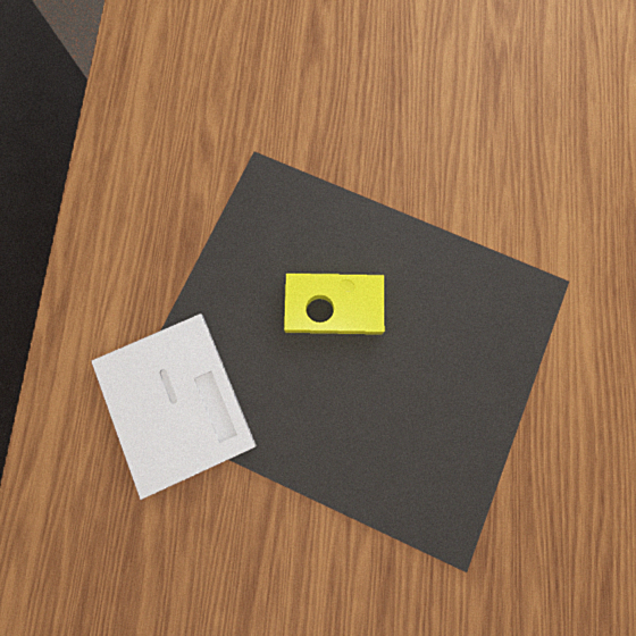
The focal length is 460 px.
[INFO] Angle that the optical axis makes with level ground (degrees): 79
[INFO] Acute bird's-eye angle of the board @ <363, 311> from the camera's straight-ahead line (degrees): 89
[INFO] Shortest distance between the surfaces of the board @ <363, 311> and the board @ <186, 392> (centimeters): 7.3
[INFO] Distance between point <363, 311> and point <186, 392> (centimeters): 19.8
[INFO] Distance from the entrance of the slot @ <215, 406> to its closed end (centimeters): 0.5
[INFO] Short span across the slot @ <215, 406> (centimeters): 2.0
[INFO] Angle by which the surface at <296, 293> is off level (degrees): 0
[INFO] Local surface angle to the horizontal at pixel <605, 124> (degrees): 0
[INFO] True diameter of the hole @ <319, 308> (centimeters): 3.0
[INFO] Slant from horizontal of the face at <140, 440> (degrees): 0
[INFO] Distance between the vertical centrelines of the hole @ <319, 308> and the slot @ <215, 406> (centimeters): 14.5
